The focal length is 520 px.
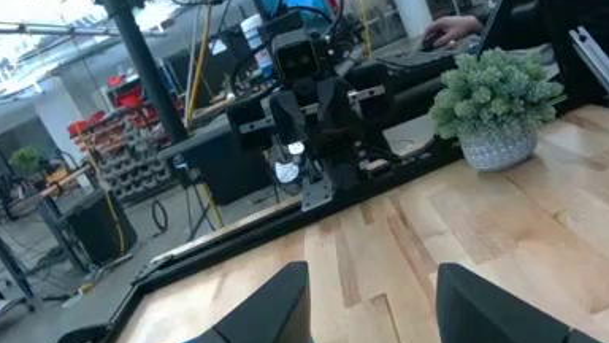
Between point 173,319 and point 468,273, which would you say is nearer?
point 468,273

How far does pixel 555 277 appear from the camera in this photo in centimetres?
31.4

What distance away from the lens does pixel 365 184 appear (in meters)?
0.562

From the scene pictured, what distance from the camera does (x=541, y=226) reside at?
1.191 ft

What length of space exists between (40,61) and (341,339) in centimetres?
420.4

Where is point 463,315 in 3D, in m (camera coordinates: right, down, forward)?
(0.028, 0.025, 0.087)

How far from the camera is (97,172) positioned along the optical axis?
11.762ft

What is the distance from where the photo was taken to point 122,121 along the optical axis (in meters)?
3.643

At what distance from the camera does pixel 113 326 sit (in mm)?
527

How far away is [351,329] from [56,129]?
413.0 cm

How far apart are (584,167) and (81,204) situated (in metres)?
3.653

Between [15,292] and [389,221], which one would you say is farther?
[15,292]

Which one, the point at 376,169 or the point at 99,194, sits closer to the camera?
the point at 376,169

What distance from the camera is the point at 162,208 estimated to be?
3.744 meters

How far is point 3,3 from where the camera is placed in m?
3.718

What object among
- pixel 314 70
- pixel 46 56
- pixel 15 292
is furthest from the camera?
pixel 46 56

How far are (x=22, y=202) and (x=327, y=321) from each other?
12.628 ft

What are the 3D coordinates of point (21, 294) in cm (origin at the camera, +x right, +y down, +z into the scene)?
(-183.1, 80.0, 336.4)

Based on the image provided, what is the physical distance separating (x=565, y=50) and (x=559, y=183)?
1.072 feet

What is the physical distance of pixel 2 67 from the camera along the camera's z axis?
3.869 metres

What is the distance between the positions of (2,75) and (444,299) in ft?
14.584

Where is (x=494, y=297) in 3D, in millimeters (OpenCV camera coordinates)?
(32, 21, 85)

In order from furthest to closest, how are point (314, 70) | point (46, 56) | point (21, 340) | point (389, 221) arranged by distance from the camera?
point (46, 56) → point (21, 340) → point (314, 70) → point (389, 221)
